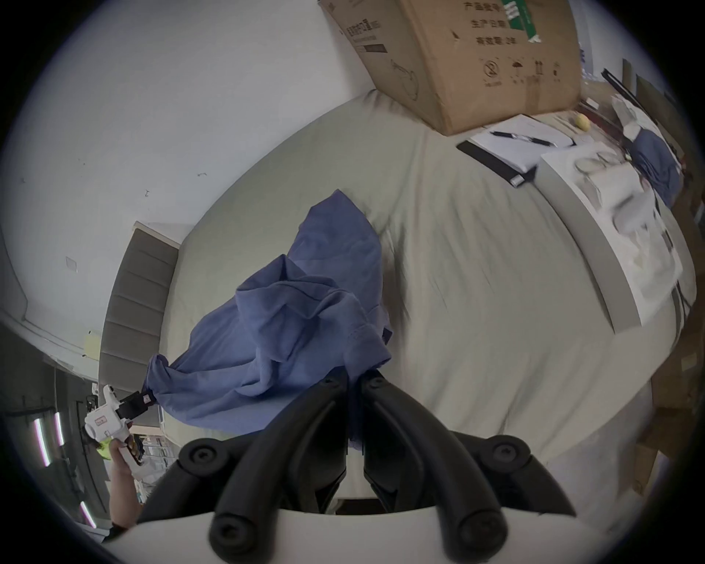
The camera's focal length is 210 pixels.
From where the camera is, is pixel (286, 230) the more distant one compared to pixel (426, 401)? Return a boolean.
True
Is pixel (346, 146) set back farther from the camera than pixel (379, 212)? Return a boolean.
True
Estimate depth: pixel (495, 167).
Somewhere near 27.9 centimetres.
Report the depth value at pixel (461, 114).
I'd say 31.5 centimetres.
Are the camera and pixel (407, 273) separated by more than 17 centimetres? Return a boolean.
True
